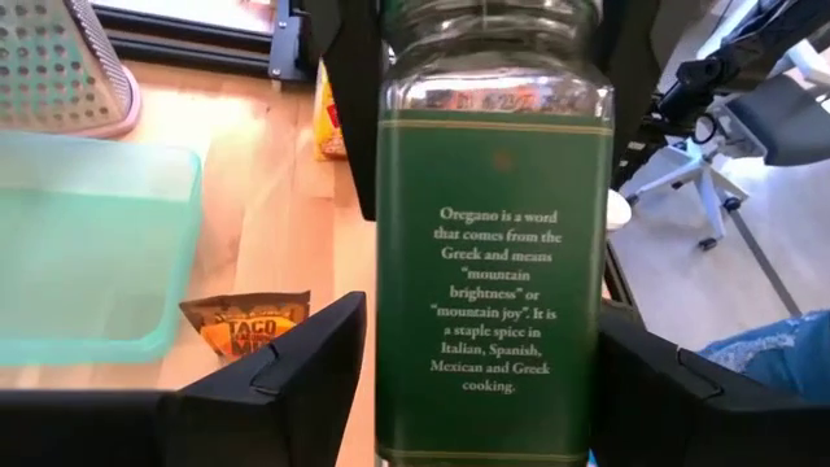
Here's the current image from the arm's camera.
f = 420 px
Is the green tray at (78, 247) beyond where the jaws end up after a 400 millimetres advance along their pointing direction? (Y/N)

N

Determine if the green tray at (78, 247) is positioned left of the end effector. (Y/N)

Y

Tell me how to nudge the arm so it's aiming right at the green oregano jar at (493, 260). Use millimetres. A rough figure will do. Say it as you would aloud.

Right three millimetres, up twenty-six millimetres

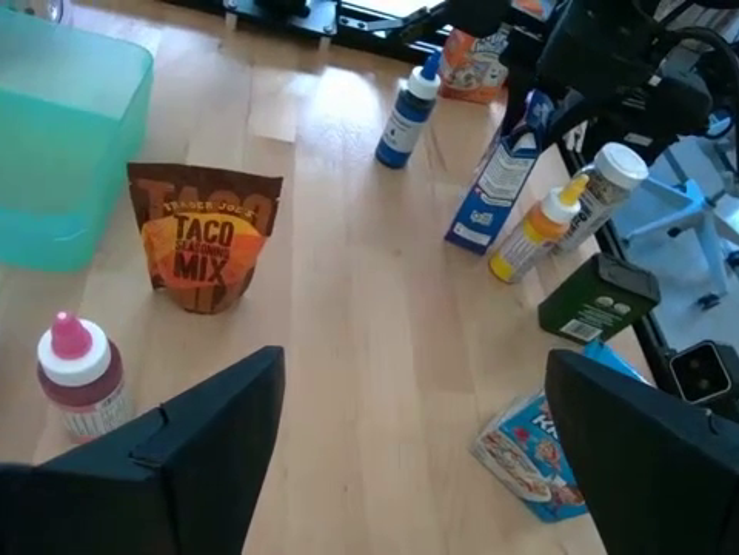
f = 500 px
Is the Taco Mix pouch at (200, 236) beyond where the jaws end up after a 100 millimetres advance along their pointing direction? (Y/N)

Y

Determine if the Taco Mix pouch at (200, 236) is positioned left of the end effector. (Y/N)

Y

